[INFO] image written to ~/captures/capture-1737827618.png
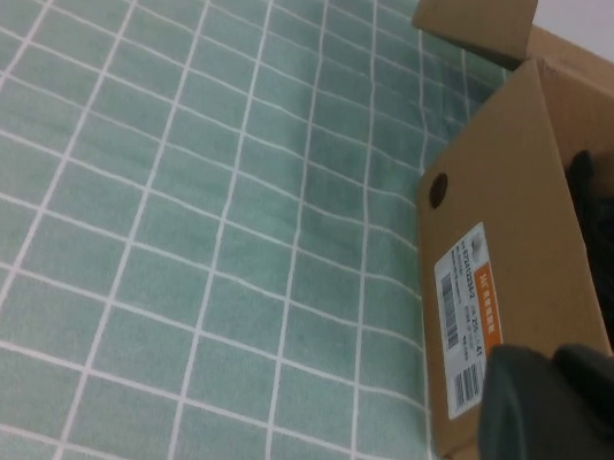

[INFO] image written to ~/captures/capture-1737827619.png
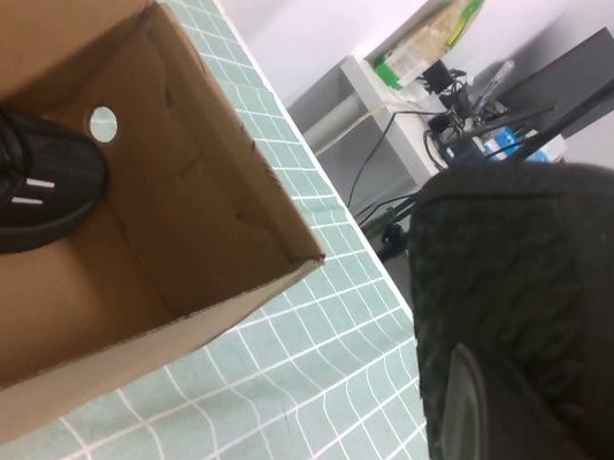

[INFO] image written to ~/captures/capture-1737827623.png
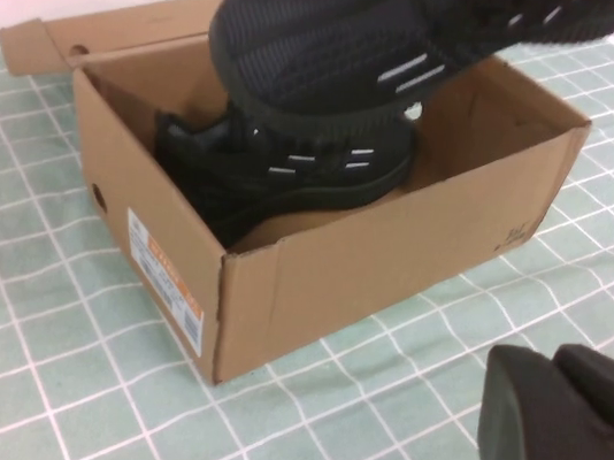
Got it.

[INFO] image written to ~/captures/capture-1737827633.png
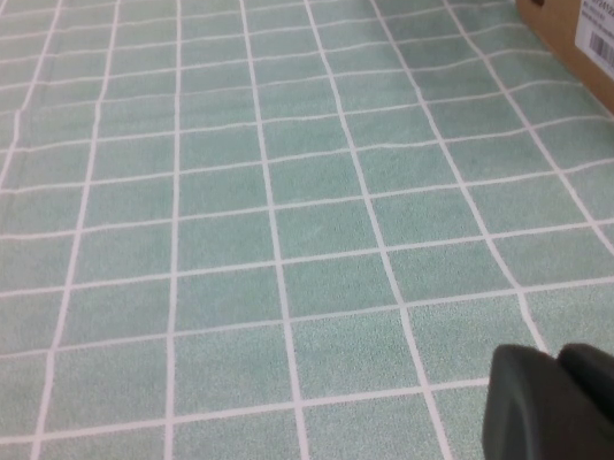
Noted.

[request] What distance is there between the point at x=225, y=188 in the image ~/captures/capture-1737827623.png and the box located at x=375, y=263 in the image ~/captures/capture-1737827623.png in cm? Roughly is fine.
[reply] My estimate is 12 cm.
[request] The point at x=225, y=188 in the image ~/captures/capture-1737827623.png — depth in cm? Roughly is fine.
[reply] I'd say 50 cm.
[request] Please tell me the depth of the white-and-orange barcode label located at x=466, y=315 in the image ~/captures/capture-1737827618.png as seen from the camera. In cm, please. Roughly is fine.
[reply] Roughly 39 cm.
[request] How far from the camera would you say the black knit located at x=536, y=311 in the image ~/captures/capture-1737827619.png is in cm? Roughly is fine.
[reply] 10 cm from the camera.
